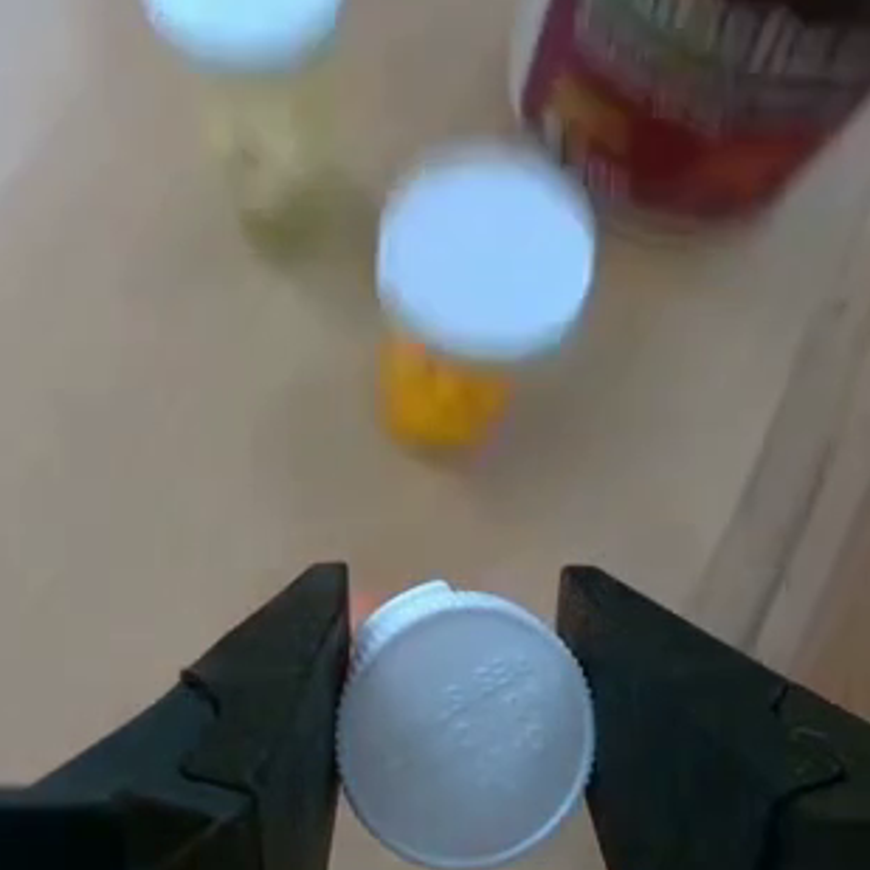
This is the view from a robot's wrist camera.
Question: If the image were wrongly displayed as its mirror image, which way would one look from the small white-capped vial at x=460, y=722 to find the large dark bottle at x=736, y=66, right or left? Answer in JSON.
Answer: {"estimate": "left"}

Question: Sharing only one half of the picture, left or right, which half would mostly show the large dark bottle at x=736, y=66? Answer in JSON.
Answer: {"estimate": "right"}

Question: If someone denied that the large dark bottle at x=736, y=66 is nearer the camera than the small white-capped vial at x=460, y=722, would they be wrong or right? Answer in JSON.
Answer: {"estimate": "right"}

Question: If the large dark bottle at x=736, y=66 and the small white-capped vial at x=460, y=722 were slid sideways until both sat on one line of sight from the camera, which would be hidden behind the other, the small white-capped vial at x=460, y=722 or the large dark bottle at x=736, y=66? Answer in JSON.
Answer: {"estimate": "the large dark bottle"}

